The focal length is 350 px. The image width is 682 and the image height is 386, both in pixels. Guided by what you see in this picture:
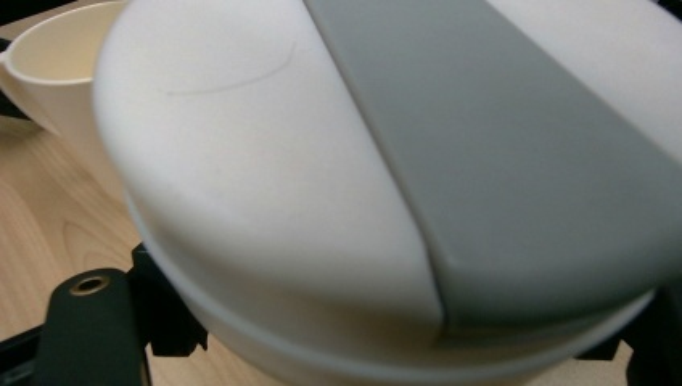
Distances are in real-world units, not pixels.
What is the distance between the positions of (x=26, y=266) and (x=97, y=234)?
37mm

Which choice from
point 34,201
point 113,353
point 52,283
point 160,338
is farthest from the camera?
point 34,201

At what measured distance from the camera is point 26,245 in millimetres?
199

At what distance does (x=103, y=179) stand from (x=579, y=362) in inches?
10.30

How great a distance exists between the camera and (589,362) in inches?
5.91

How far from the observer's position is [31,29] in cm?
17.0

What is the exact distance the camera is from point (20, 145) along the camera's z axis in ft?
0.83

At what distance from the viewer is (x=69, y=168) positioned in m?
0.24

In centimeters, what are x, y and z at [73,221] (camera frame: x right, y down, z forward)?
(-16.1, 1.7, 20.9)

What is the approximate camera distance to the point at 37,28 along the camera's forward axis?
0.17m

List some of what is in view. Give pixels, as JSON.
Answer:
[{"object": "cream mug", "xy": [49, 73]}]

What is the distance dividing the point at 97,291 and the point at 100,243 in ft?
0.50

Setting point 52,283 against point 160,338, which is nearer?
point 160,338

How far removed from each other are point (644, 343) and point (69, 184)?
0.29 m

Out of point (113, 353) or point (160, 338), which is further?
point (160, 338)

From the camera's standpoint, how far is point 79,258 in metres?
0.19

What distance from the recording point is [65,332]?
2.49 inches

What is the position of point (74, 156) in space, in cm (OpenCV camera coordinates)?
(-18.7, -2.5, 24.4)
